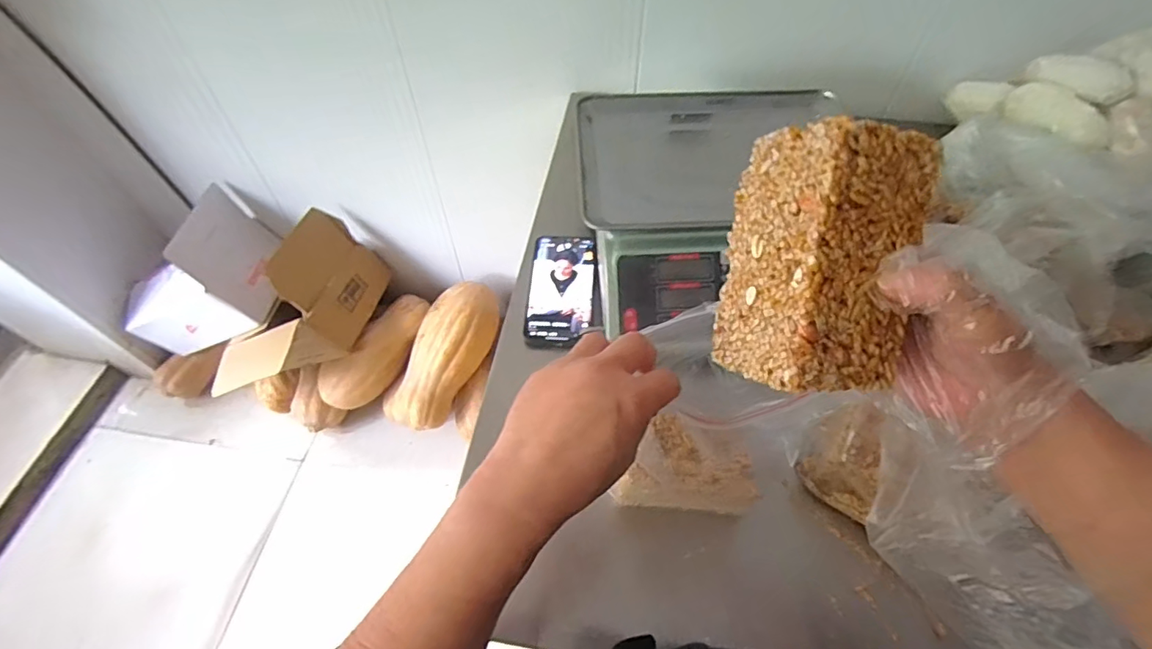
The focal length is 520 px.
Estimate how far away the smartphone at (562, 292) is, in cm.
63.8
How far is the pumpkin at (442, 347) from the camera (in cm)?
123.5
